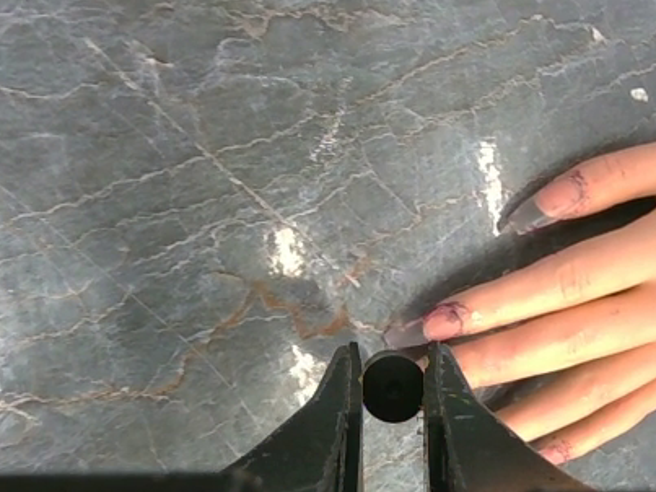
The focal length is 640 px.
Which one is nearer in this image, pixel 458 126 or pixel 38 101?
pixel 38 101

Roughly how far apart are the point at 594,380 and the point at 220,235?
0.406ft

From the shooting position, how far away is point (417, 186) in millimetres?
190

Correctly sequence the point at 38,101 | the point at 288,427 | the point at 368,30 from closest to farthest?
the point at 288,427, the point at 38,101, the point at 368,30

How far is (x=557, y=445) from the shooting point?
20.6cm

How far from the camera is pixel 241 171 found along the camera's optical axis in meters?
0.173

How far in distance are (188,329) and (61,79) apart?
0.067m

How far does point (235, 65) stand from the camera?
169 millimetres

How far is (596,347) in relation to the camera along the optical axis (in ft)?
0.610

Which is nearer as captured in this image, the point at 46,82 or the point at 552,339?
the point at 46,82

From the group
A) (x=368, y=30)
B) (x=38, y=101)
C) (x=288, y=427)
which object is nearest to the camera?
(x=288, y=427)

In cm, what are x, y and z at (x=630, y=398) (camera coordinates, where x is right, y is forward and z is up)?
(10.2, 20.2, -5.1)

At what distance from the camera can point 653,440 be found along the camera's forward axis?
0.236 meters

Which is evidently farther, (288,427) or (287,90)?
(287,90)

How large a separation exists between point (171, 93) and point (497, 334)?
0.112 metres

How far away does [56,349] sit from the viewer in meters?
0.162

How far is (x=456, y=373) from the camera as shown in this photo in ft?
0.404

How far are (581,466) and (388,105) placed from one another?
15.0cm

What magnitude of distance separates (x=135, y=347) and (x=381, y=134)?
0.289ft

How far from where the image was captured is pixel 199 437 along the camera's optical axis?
17.6 centimetres

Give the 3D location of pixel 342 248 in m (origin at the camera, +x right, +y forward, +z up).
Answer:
(0.005, 0.184, -0.001)

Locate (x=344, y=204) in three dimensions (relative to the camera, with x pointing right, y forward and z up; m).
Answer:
(0.005, 0.183, 0.012)

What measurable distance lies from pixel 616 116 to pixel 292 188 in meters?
0.118
